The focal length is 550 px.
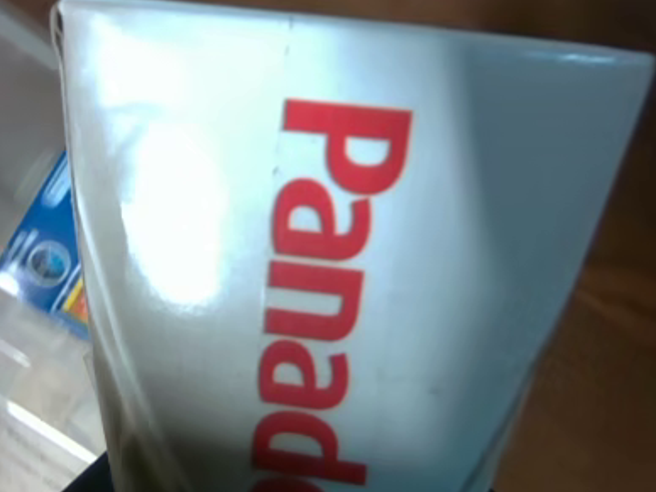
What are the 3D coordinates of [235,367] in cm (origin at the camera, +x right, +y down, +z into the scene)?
(-1.0, 1.3, 5.8)

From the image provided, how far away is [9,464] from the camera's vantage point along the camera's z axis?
0.308 metres

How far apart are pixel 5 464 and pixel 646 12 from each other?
451mm

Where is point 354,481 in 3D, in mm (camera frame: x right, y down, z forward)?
(3, 26, 60)

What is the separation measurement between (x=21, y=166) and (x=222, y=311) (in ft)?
0.942

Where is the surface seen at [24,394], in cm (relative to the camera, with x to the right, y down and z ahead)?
(-17.9, 8.7, 30.4)

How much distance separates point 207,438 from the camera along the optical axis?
0.059 meters

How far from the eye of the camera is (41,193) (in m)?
0.265

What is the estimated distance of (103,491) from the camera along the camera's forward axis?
0.064 m

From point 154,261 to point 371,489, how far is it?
0.112ft

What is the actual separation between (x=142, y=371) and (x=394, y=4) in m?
0.292

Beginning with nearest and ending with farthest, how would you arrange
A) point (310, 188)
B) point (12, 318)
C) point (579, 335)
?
point (310, 188) < point (12, 318) < point (579, 335)

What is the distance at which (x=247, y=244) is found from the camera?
55 millimetres

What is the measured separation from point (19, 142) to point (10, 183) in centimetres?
2.3

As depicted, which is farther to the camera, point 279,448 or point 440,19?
point 440,19

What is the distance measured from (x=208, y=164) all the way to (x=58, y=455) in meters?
0.326

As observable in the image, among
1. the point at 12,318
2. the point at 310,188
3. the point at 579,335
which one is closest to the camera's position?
the point at 310,188

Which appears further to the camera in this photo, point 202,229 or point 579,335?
point 579,335

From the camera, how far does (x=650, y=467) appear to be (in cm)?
35.4

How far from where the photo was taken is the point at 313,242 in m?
0.054

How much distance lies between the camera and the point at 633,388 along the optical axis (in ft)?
1.136

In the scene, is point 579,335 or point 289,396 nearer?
point 289,396

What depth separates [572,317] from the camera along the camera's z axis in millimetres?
337
